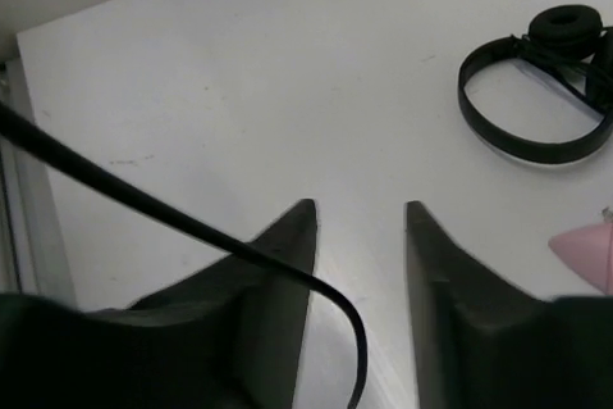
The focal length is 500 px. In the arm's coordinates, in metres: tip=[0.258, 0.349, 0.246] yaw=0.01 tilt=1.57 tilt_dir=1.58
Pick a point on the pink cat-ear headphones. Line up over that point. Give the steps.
Pink cat-ear headphones: pixel (593, 250)
Going straight down, the gripper lands at: (388, 403)
Error right in the image ~ 0.151 m
Error up in the image ~ 0.096 m
Image right, in the arm's axes = (cos(yaw), sin(yaw)) = (cos(0.01), sin(0.01)) = (1.000, 0.010)
Image up, in the arm's axes = (-sin(yaw), cos(yaw)) = (-0.010, 1.000)
Move = error right * image right + error up * image up = 0.151 * (1.000, 0.010) + 0.096 * (-0.010, 1.000) = (0.150, 0.098) m
Goal = tip + move = (0.258, 0.349) + (0.150, 0.098) = (0.408, 0.447) m
Length of the move = sqrt(0.150**2 + 0.098**2) = 0.179 m
Lined up before the move (within 0.02 m)? 0.179 >= 0.02, so no
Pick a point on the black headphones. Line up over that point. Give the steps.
Black headphones: pixel (567, 35)
Going straight down, the gripper lands at: (388, 403)
Error right in the image ~ 0.169 m
Error up in the image ~ 0.294 m
Image right, in the arm's axes = (cos(yaw), sin(yaw)) = (cos(0.01), sin(0.01)) = (1.000, 0.010)
Image up, in the arm's axes = (-sin(yaw), cos(yaw)) = (-0.010, 1.000)
Move = error right * image right + error up * image up = 0.169 * (1.000, 0.010) + 0.294 * (-0.010, 1.000) = (0.166, 0.296) m
Goal = tip + move = (0.258, 0.349) + (0.166, 0.296) = (0.424, 0.645) m
Length of the move = sqrt(0.166**2 + 0.296**2) = 0.339 m
Lined up before the move (within 0.02 m)? 0.339 >= 0.02, so no
